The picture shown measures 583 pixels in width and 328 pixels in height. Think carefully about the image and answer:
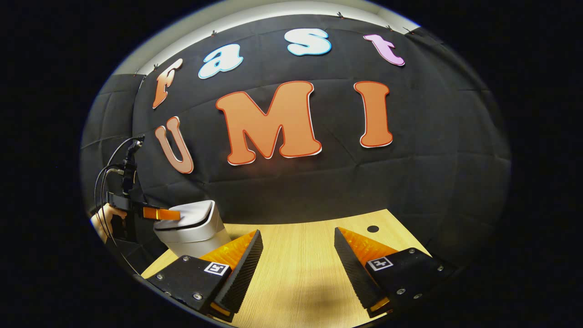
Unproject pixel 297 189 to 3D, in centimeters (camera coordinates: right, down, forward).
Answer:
(1.8, 8.3, 49.2)

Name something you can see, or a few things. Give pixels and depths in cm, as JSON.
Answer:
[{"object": "bin", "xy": [193, 229], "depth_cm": 23.3}]

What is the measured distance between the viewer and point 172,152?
45.6 cm

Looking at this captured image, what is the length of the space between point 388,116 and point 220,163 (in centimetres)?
61.0

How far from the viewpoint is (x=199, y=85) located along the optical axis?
379 mm

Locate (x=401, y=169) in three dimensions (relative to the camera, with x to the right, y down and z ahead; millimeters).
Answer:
(416, 6, 438)

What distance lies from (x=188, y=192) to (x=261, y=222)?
36.7cm

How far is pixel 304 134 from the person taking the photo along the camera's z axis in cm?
42.4

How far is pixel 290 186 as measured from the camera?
0.488 m

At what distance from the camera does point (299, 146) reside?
0.437 metres

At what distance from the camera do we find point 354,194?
1.601 feet

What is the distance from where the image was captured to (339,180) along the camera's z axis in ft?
1.549

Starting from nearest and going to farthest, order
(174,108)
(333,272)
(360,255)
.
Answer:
1. (360,255)
2. (333,272)
3. (174,108)

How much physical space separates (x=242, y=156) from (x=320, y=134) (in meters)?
0.259

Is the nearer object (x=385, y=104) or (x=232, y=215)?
(x=385, y=104)

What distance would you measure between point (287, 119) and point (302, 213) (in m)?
0.384

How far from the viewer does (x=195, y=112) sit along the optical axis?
41.1 centimetres

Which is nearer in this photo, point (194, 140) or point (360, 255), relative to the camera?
point (360, 255)
